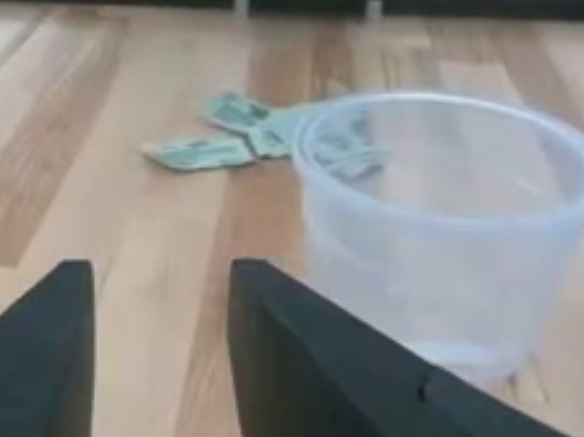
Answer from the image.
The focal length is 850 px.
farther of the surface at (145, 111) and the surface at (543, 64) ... the surface at (543, 64)
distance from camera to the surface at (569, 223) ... 29.5 cm
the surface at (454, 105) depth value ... 36.6 cm
